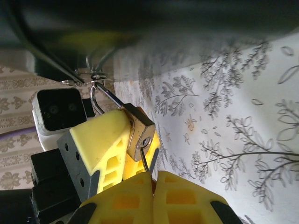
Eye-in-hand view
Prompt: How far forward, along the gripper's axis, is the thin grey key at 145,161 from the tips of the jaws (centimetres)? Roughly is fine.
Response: 3 cm

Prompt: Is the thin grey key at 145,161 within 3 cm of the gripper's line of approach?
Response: yes

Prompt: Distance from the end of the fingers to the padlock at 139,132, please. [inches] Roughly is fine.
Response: 1 in

